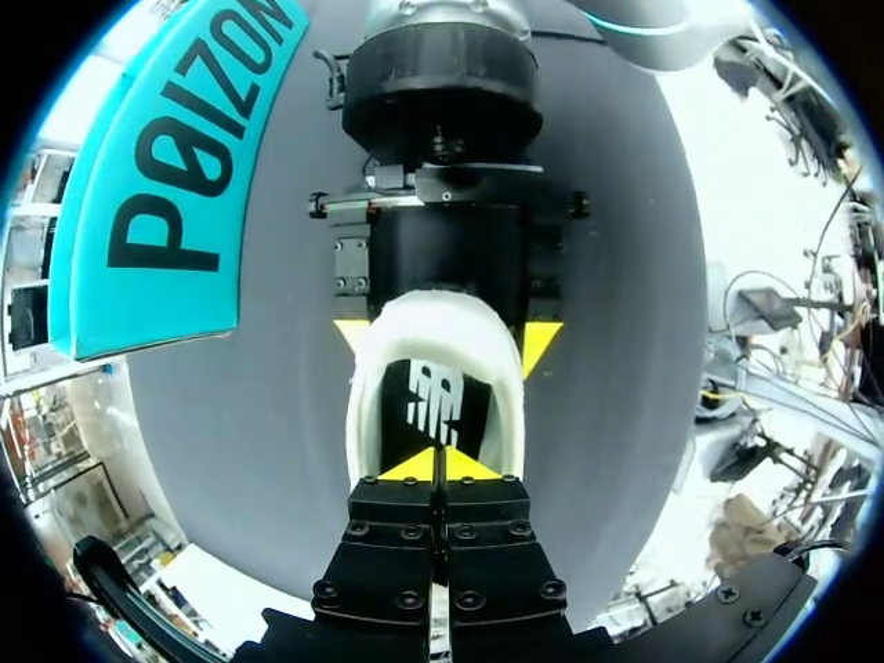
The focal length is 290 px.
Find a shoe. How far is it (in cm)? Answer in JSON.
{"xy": [437, 379], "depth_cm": 15.5}
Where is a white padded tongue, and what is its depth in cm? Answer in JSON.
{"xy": [452, 330], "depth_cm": 10.1}
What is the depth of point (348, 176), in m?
0.19
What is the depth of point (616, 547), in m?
0.20
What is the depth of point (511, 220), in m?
0.14
